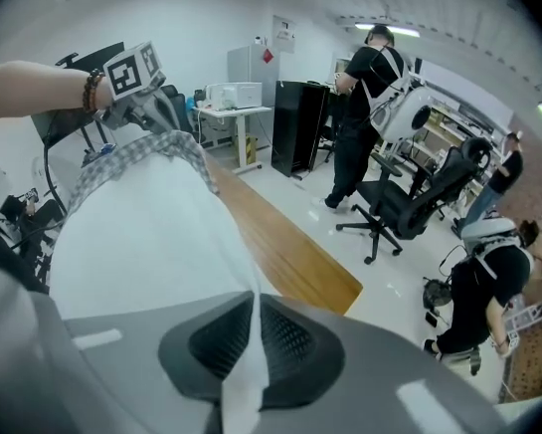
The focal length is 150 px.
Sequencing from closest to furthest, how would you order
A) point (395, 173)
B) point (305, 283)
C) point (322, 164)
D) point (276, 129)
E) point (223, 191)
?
point (305, 283)
point (223, 191)
point (395, 173)
point (276, 129)
point (322, 164)

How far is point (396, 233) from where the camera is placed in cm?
84.6

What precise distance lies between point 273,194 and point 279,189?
10.5 centimetres

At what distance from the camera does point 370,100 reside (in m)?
0.707

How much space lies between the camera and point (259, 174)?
5.701 ft

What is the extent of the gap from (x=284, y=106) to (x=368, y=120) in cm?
82.3

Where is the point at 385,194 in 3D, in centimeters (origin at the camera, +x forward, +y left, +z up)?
(88.7, -75.6, 14.5)

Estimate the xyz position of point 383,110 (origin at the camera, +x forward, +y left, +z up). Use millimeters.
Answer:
(674, -660, 606)

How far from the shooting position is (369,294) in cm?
88.7

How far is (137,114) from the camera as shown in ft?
0.571

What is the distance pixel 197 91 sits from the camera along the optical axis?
4.109ft

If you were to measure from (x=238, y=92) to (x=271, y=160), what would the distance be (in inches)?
38.58

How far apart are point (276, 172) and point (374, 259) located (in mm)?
1334

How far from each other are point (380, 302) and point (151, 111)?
1381mm

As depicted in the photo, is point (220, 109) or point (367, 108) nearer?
point (367, 108)

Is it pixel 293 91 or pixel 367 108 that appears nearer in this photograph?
pixel 367 108

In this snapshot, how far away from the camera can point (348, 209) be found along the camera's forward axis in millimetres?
1426

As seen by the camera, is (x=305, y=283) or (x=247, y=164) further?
(x=247, y=164)

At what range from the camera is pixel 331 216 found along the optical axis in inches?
53.07

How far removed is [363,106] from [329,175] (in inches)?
42.13

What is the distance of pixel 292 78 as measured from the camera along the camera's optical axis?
1.959m

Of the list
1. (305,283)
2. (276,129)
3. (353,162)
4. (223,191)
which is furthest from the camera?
(276,129)

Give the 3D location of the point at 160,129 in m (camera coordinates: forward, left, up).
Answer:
(0.220, 0.202, 0.163)
